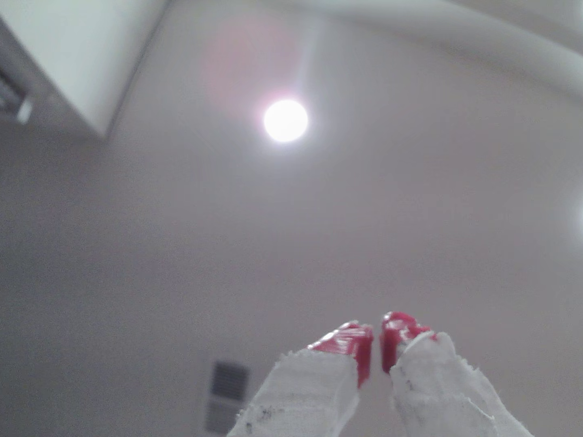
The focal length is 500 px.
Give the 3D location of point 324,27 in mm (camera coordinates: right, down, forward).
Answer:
(57, -375, 914)

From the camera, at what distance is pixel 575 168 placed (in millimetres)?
890

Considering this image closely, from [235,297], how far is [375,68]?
49.1cm

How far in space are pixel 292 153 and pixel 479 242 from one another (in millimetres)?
369

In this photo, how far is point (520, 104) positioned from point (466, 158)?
0.188 meters

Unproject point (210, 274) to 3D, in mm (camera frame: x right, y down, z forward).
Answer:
(-135, 92, 819)

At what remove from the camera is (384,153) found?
871 mm

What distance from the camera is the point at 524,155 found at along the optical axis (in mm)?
887

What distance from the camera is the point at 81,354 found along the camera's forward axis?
782 mm

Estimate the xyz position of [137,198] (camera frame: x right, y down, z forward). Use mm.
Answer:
(-271, -36, 833)

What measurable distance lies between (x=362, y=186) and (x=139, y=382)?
1.709ft

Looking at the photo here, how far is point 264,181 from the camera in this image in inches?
33.49

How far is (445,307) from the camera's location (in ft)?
2.700

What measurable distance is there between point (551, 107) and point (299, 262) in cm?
62.3

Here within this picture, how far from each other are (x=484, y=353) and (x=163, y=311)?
0.564m

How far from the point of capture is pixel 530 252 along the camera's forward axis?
850mm

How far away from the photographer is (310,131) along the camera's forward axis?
87.1cm

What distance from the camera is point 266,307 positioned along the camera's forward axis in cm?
81.3
